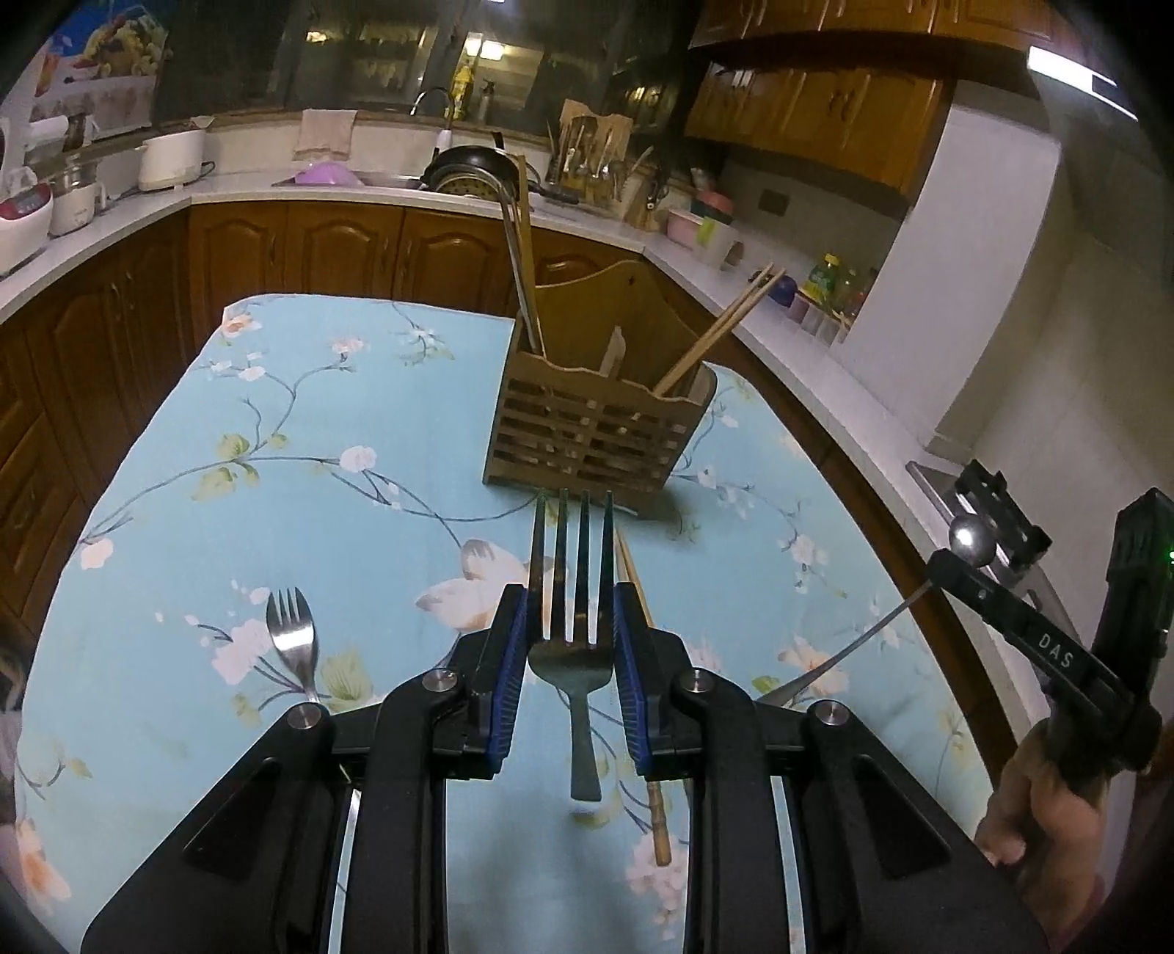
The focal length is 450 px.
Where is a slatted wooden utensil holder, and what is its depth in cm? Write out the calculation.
Position in the image: (577, 428)
Opposite edges: (506, 360), (709, 401)
Size in the image = sqrt((709 - 506)^2 + (401 - 360)^2) = 207 px
Actual size ≈ 14.4 cm
Distance = focal length * actual size / size in the image = 450 * 14.4 / 207 = 31.3 cm
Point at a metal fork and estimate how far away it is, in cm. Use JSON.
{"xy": [577, 667], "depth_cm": 11.7}
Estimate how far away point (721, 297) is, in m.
0.964
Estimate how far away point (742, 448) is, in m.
0.524
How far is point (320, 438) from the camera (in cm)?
33.3
